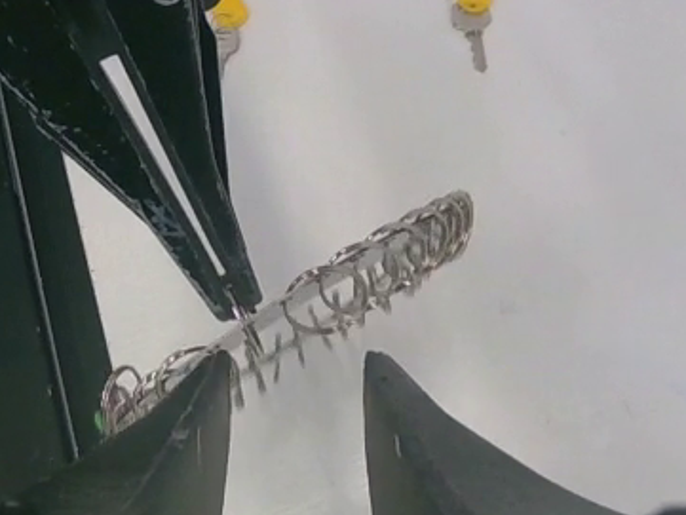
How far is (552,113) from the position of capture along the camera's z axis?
0.47 metres

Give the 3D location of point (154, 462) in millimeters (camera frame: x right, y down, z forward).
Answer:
(-23, 25, 89)

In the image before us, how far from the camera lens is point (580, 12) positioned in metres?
0.50

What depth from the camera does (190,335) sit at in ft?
1.43

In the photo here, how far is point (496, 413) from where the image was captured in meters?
0.41

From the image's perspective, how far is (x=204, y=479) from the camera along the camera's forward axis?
0.11 metres

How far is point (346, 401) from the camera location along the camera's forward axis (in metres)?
0.42

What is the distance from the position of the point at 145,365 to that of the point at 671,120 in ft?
1.15

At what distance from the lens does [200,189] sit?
16.1 cm

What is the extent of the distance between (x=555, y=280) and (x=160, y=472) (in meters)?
0.38

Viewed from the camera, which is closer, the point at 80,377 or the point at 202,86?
the point at 202,86

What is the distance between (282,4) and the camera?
0.51 metres

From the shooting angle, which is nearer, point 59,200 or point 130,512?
point 130,512

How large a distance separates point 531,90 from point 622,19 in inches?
3.11

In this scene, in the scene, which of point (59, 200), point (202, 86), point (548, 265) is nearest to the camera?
point (202, 86)

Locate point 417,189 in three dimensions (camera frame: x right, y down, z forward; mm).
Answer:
(45, -41, 459)

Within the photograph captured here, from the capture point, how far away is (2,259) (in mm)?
455

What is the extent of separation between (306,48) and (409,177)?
11.7cm

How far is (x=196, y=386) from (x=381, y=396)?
0.106 feet

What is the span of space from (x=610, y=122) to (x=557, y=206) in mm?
66

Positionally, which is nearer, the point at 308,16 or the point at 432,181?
the point at 432,181

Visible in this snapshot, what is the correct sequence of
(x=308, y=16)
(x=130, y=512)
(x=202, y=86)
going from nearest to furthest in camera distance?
(x=130, y=512) → (x=202, y=86) → (x=308, y=16)

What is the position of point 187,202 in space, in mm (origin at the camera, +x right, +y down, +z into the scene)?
(-35, -12, 165)
